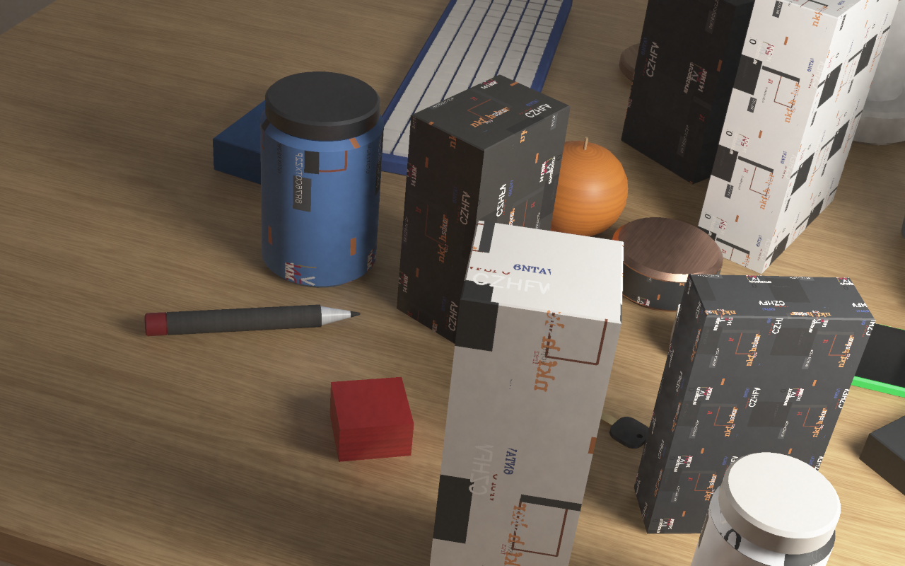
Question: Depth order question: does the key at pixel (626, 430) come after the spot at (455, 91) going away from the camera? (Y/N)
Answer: N

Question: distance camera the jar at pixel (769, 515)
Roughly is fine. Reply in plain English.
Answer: Estimated at 547 mm.

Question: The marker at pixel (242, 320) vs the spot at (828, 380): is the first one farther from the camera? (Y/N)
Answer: Y

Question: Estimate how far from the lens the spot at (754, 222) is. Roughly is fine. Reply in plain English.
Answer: Depth: 903 mm.

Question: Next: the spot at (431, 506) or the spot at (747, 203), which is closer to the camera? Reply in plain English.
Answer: The spot at (431, 506).

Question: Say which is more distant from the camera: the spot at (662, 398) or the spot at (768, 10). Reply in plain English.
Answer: The spot at (768, 10) is further away.

